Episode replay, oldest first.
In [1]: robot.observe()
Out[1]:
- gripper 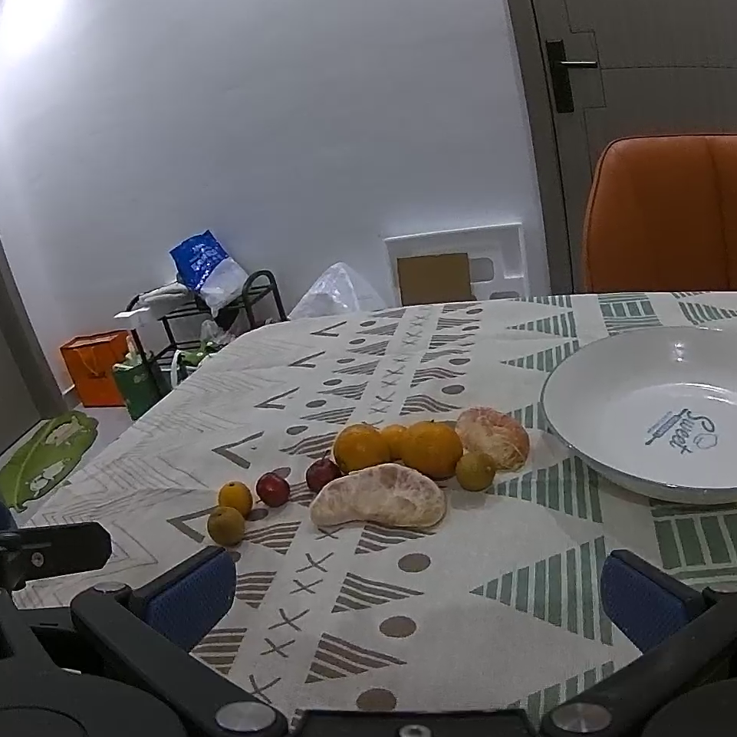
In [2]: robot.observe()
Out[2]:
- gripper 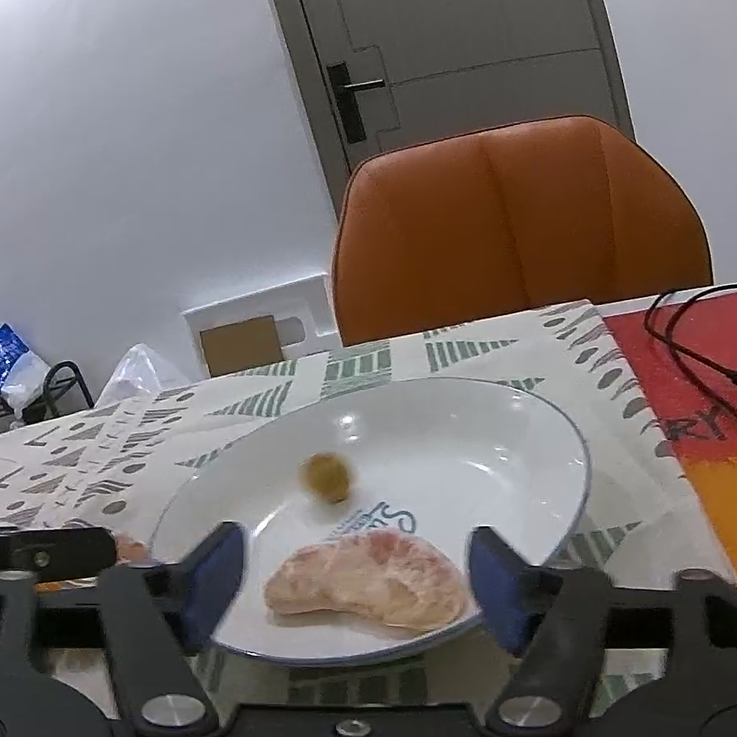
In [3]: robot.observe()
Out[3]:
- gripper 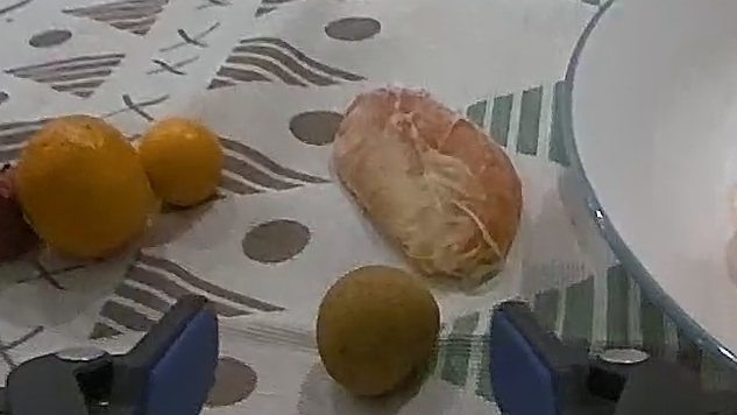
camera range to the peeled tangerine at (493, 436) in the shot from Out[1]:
0.394m
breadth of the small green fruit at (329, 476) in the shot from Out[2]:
0.028m
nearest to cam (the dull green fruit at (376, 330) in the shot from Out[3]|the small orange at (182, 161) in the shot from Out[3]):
The dull green fruit
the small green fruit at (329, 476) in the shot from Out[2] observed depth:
0.318m
